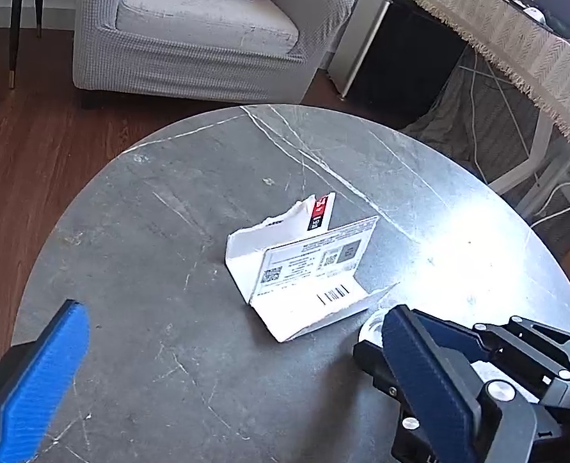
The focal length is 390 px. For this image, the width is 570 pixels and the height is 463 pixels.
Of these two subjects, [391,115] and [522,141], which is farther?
[391,115]

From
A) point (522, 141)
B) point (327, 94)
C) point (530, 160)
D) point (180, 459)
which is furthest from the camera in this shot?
point (327, 94)

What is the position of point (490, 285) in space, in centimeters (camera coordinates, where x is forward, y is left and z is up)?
(29.6, -17.3, -4.8)

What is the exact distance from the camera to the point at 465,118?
5.013ft

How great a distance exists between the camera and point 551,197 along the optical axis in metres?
1.019

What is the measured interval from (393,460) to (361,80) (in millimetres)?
1540

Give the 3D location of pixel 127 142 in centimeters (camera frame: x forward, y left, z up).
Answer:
(97.8, 42.1, 23.6)

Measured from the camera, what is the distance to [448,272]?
284mm

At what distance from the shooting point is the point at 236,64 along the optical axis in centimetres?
95.2

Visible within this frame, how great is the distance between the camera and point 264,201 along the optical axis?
26.1 cm

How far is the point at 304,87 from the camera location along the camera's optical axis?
1099 millimetres

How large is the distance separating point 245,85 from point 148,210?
2.911ft

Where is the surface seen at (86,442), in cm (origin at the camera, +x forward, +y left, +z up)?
(13.1, 7.9, -9.1)

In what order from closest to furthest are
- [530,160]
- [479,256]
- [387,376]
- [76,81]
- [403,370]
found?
[403,370] < [387,376] < [479,256] < [76,81] < [530,160]

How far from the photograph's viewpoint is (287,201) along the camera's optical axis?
26.9 centimetres

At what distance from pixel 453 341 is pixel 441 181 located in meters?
0.212

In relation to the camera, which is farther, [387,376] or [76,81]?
[76,81]

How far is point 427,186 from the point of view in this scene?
13.82 inches

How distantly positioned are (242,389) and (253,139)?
7.58 inches

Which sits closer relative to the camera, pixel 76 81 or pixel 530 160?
pixel 76 81

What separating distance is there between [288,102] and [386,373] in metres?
1.045

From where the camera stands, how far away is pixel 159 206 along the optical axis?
22.5 cm

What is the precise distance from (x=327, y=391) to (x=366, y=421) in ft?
0.092
